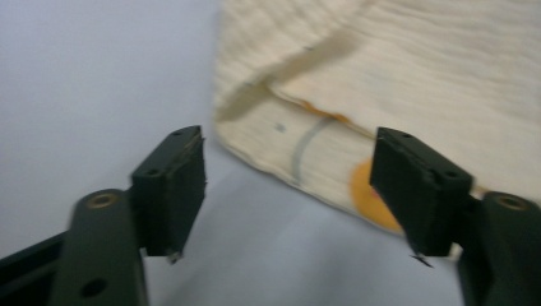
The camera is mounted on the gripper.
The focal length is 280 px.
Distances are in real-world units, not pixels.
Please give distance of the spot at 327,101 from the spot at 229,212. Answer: That's roughly 7.8 cm.
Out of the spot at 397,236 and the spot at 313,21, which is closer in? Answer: It looks like the spot at 397,236 is nearer.
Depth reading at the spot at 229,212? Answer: Estimated at 12.6 cm.
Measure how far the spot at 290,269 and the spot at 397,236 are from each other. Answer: Straight line: 5.2 cm.
